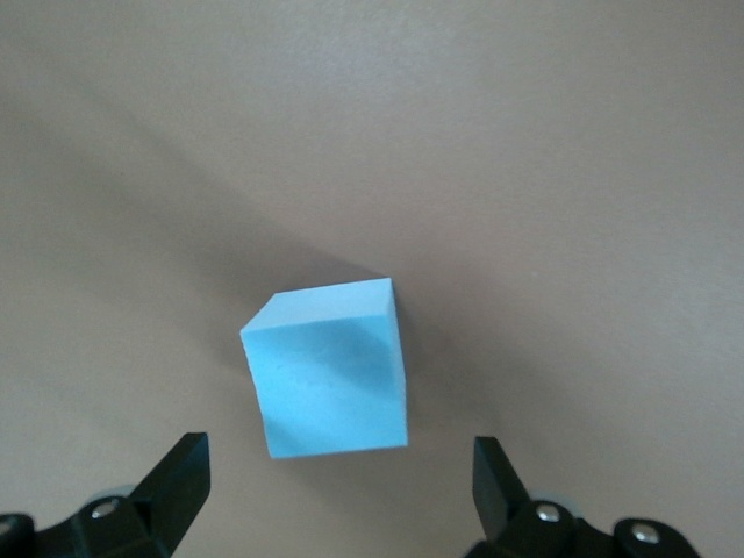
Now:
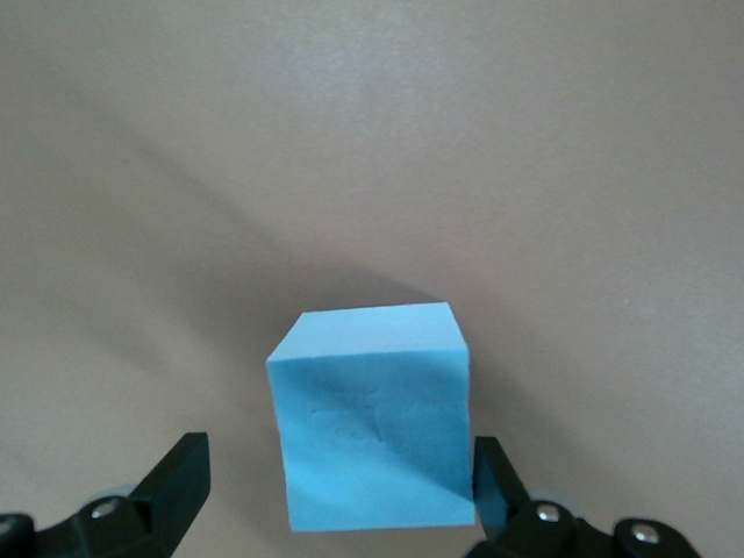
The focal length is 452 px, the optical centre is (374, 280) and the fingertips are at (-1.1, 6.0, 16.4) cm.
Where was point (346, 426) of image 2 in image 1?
[304, 377]
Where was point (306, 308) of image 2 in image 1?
[279, 286]
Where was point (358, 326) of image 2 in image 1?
[315, 301]
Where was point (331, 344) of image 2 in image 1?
[291, 316]
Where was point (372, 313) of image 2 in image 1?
[328, 290]
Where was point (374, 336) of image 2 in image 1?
[325, 308]
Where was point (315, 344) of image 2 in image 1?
[280, 316]
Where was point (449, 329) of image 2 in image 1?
[381, 299]
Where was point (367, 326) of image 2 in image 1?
[321, 301]
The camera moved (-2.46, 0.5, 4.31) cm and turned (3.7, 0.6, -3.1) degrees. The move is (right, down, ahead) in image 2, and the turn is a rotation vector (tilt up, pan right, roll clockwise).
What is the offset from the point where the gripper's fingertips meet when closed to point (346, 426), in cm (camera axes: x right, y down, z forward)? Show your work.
Match in image 1: (304, 377)
Lens distortion: small
Without the rotation = (304, 377) rotated by (-3.7, -0.6, 3.1) degrees = (292, 404)
Disparity in x = 292 - 346 = -54 px
Pixels from centre = 292 - 374 = -82 px
Depth = (focal length × move right - pixels from centre × move ahead) / disparity = (452 × (-2.46) - (-82) × 4.31) / (-54) = (-1111.92 - (-353.42)) / (-54) = -758.5 / (-54) = 14.0 cm
Right of the camera = (x - centre x) × depth / focal length = (346 - 374) × 14.0 / 452 = -0.9 cm
Down from the camera = (y - centre y) × depth / focal length = (426 - 280) × 14.0 / 452 = 4.5 cm
From the fingertips = (right, down, depth) - fingertips = (-0.9, 4.5, 14.0) - (-1.1, 6.0, 16.4) = (0.2, -1.5, -2.4) cm
Between the fingers? maybe
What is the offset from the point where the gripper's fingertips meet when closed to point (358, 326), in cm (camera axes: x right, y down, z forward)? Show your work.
Match in image 1: (315, 301)
Lens distortion: small
Without the rotation = (315, 301) rotated by (-3.7, -0.6, 3.1) degrees = (308, 327)
Disparity in x = 308 - 358 = -50 px
Pixels from centre = 308 - 374 = -66 px
Depth = (focal length × move right - pixels from centre × move ahead) / disparity = (452 × (-2.46) - (-66) × 4.31) / (-50) = (-1111.92 - (-284.46)) / (-50) = -827.46 / (-50) = 16.5 cm
Right of the camera = (x - centre x) × depth / focal length = (358 - 374) × 16.5 / 452 = -0.6 cm
Down from the camera = (y - centre y) × depth / focal length = (326 - 280) × 16.5 / 452 = 1.7 cm
From the fingertips = (right, down, depth) - fingertips = (-0.6, 1.7, 16.5) - (-1.1, 6.0, 16.4) = (0.5, -4.3, 0.1) cm
Between the fingers? no
